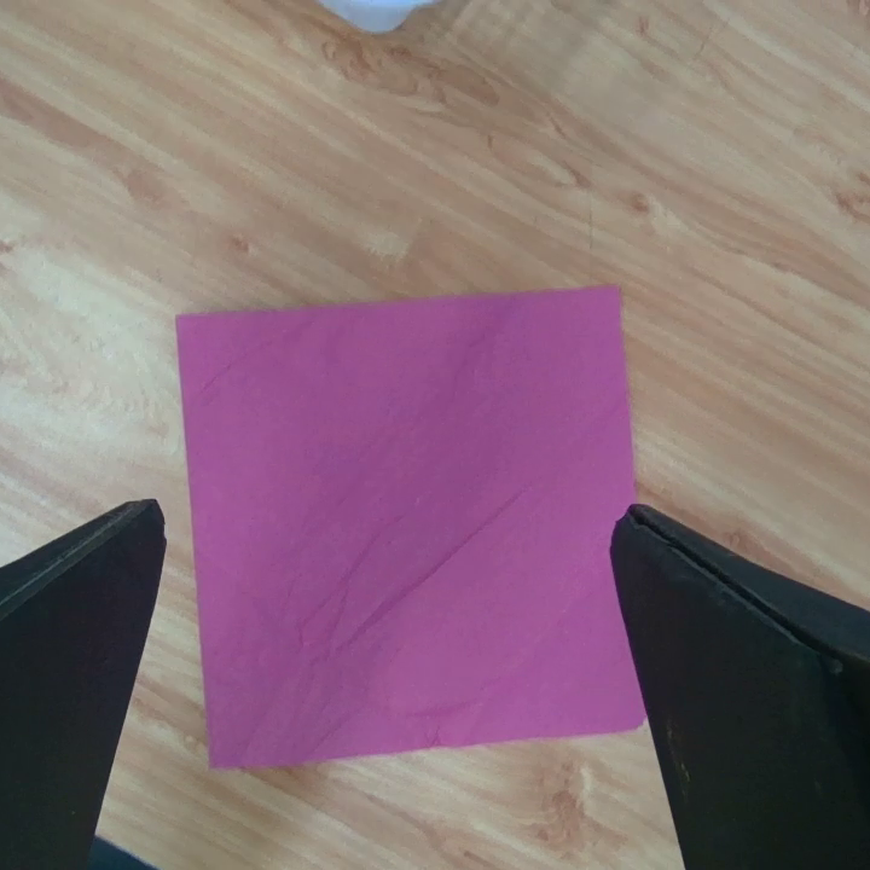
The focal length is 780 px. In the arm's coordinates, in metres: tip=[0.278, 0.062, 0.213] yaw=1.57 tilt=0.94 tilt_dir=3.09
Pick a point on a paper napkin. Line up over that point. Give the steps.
Paper napkin: pixel (413, 597)
Spot straight below the gripper: (359, 498)
Error right in the picture ≈ 0.024 m
Error up in the picture ≈ -0.045 m
Picture right, in the arm's axes = (cos(yaw), sin(yaw)) = (cos(1.57), sin(1.57)) = (0.001, 1.000)
Picture up, in the arm's axes = (-sin(yaw), cos(yaw)) = (-1.000, 0.001)
Move = error right × picture right + error up × picture up = 0.024 × (0.001, 1.000) + (-0.045) × (-1.000, 0.001) = (0.045, 0.024) m
New position = tip + move = (0.278, 0.062) + (0.045, 0.024) = (0.323, 0.086) m
Length of the move = √(0.045² + 0.024²) = 0.051 m
Lined up before the move (within 0.02 m)? 0.051 ≥ 0.02, so no
